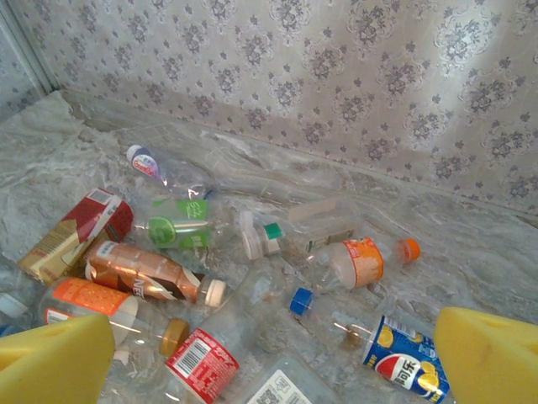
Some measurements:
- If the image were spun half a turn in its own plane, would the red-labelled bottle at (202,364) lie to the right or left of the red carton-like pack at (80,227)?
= left
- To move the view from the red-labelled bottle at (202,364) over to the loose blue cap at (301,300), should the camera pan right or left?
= right
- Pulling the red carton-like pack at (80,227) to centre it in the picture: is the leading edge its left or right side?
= right
